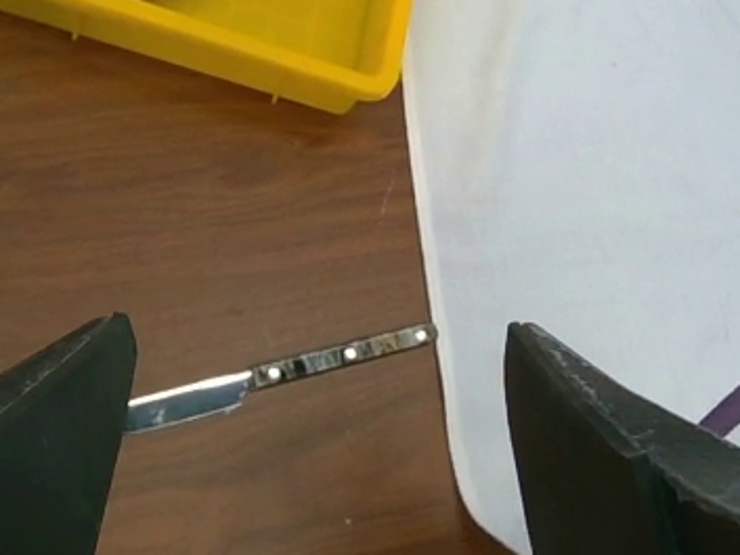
**Is the knife sitting left or right of the fingertips?**
Left

**Is the yellow tray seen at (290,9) sitting left or right of the fingertips?**
Left

**Along the gripper's pointing direction, would the knife lie beyond a 60 millimetres advance?**
Yes

